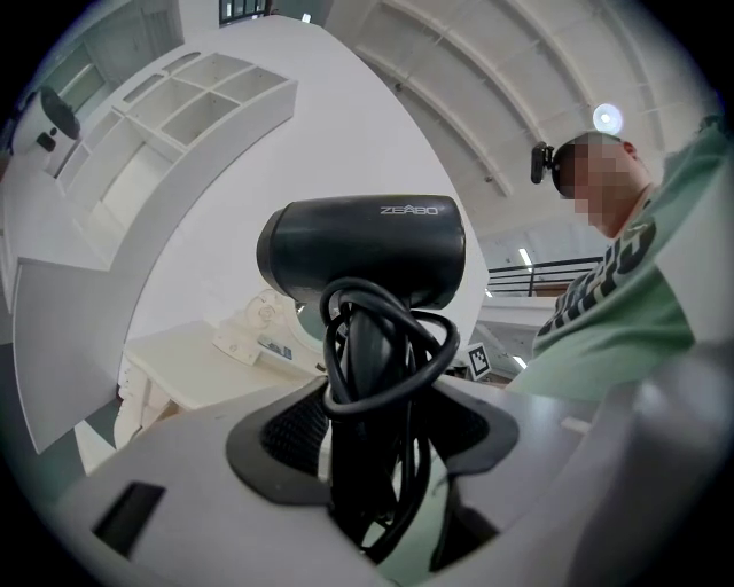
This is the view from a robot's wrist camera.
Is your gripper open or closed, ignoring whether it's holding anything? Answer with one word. Open
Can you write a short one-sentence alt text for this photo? A black appliance with its cord wrapped around the handle is held in front of the camera in a white room, with a person in a green shirt nearby.
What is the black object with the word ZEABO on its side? A hair dryer
whether the hair dryer at pixel column 362, row 248 is farther from the viewer than the spot at pixel column 256, row 162
True or false? false
